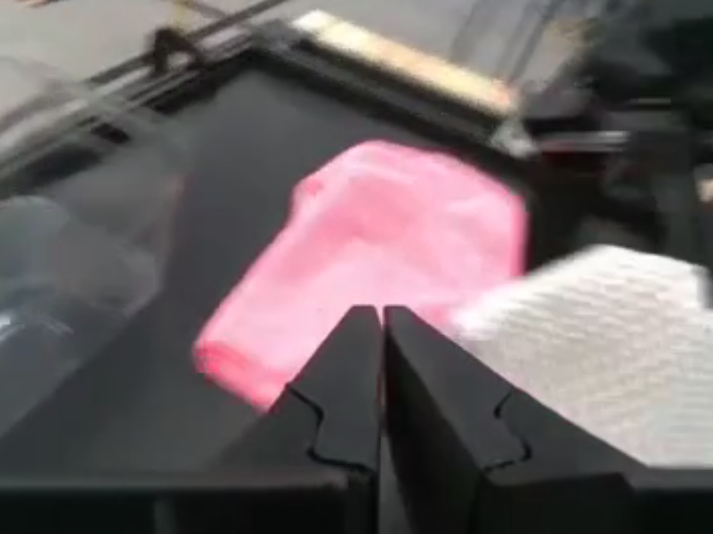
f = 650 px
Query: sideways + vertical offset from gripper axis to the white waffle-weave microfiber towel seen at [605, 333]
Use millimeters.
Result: Go 93 mm to the right and 62 mm down.
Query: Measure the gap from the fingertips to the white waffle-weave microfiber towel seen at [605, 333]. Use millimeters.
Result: That's about 158 mm.
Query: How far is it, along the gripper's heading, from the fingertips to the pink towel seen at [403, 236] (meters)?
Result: 0.376 m.
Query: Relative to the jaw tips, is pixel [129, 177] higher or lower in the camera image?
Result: Pixel [129, 177] is higher in the camera image.
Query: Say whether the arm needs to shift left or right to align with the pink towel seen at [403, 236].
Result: That's right.
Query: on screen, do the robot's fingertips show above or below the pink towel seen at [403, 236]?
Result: In the image, the robot's fingertips are below the pink towel seen at [403, 236].
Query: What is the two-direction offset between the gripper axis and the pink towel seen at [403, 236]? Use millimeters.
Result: The sideways and vertical offset from the gripper's axis to the pink towel seen at [403, 236] is 52 mm to the right and 125 mm down.
